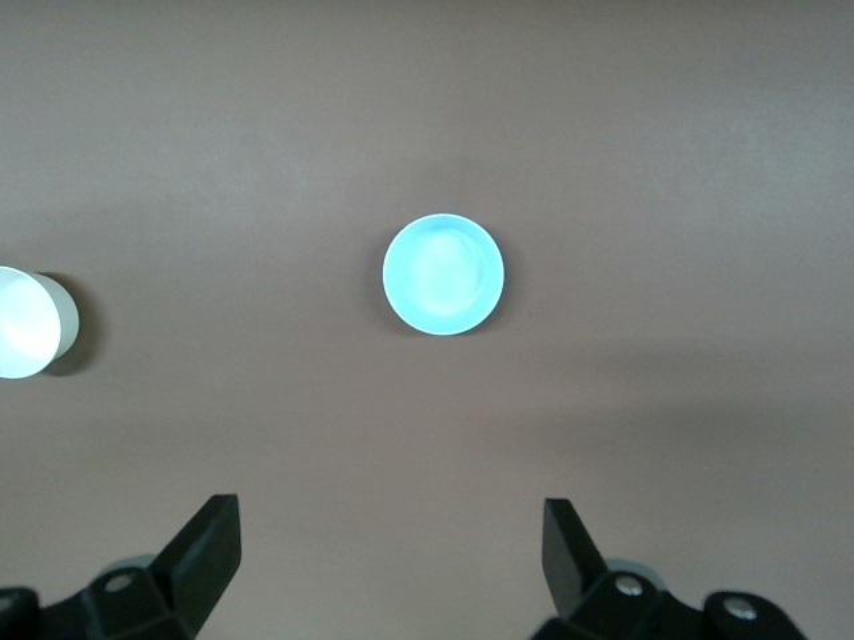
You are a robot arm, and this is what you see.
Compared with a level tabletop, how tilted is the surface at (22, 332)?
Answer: 8 degrees.
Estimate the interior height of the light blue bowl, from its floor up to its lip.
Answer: 25 mm.
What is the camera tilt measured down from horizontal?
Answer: 81 degrees.
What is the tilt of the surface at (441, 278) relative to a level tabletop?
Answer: 1 degree.
